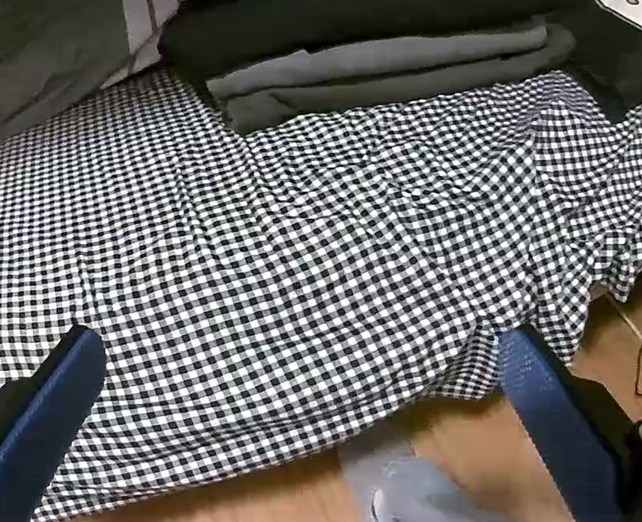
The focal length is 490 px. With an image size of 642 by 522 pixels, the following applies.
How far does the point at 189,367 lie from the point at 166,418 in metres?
0.09

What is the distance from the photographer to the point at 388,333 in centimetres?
75.7

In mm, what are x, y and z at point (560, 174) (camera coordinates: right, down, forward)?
(464, -155, 843)

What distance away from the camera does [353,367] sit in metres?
0.74

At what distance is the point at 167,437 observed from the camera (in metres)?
0.69

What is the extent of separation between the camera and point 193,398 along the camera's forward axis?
70.5cm

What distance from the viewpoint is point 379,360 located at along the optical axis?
748 mm

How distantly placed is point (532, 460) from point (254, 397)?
86.4 cm

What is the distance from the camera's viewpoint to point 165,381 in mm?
705

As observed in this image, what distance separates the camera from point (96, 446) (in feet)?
2.22

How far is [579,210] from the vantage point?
2.708 feet

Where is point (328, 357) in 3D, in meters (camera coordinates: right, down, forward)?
(0.011, 0.150, 0.742)
